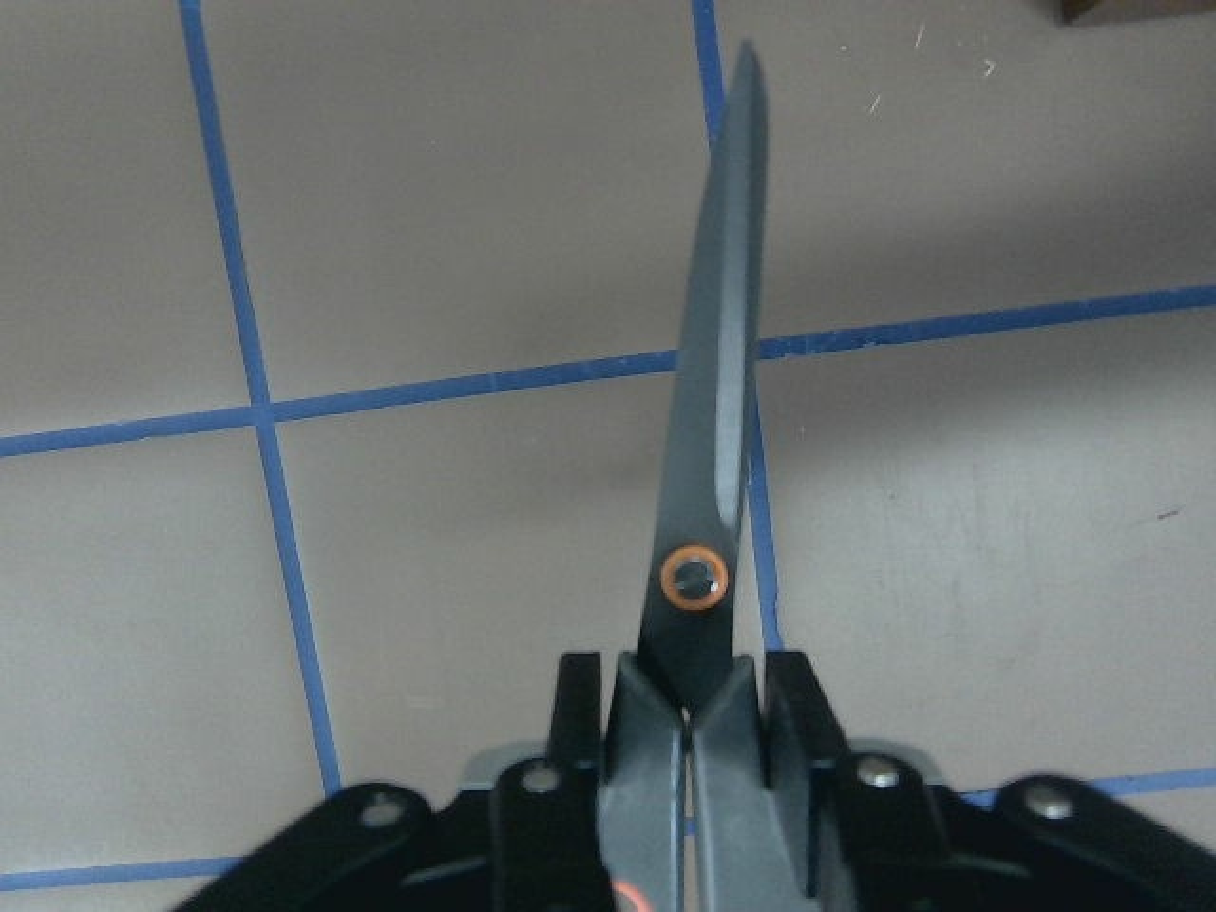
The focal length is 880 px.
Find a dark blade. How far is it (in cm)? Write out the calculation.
Pixel: (686, 641)
Endpoints: (680, 705), (733, 78)
Span in the image = √((733 - 680)² + (705 - 78)²) = 629 px
Physical span ≈ 10.0 cm
Depth = focal length × physical span / span in the image = 880 × 10.0 / 629 = 14.0 cm
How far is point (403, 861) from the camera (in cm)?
10.2
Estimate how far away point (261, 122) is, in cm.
42.4
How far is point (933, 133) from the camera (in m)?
0.407
